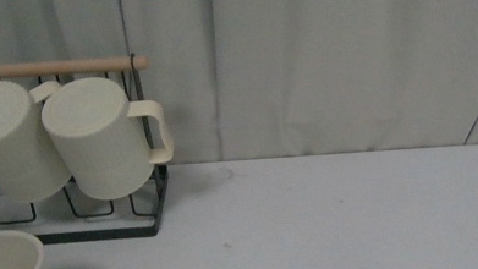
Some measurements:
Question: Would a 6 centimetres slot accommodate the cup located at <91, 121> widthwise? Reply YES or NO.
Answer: NO

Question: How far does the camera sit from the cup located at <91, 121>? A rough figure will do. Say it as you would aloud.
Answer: forty-two centimetres

